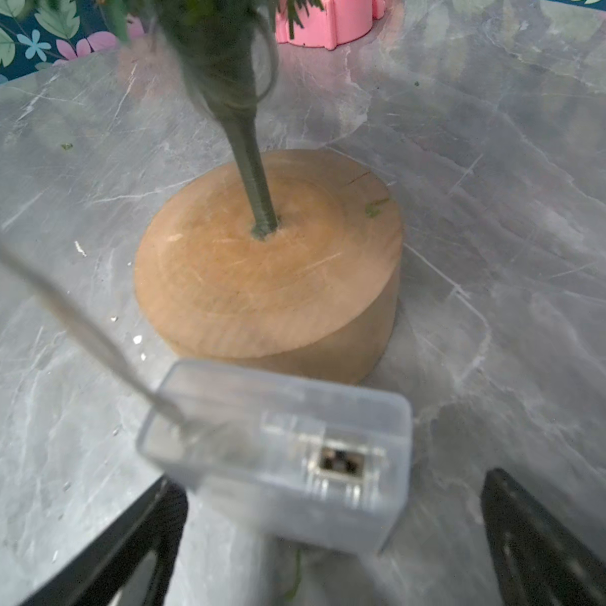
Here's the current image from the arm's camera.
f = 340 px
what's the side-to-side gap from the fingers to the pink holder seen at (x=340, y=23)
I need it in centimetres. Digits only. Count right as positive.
1.3
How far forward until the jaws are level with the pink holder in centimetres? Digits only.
37.8
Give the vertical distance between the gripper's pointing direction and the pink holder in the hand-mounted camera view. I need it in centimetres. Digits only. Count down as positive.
-16.7
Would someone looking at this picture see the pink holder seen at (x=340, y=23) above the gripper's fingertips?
yes
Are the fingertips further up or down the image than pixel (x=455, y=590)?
up
